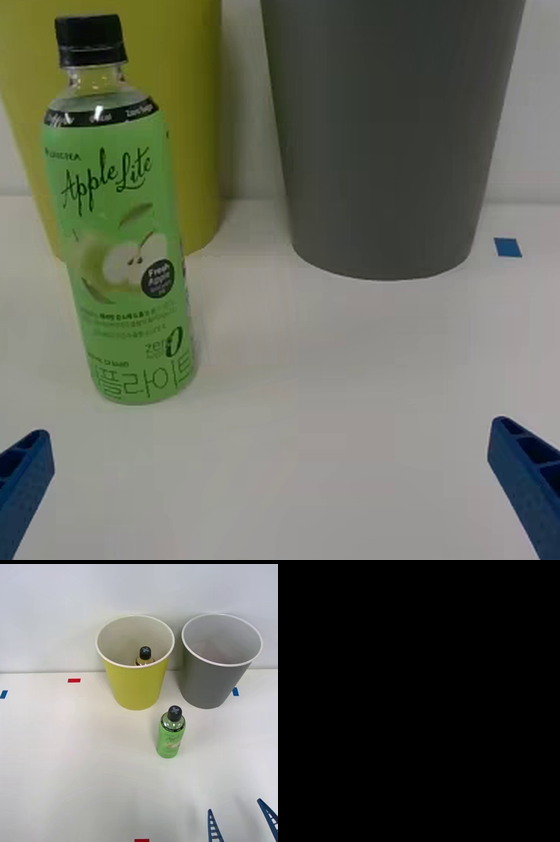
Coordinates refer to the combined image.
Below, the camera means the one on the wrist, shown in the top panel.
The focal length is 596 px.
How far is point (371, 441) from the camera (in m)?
0.31
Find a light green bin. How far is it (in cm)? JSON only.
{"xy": [196, 87], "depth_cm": 46.3}
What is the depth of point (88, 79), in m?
0.28
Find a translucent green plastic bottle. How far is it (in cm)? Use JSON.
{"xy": [118, 226], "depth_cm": 29.1}
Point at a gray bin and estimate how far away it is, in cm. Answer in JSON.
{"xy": [392, 109], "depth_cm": 40.1}
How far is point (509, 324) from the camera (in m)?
0.41
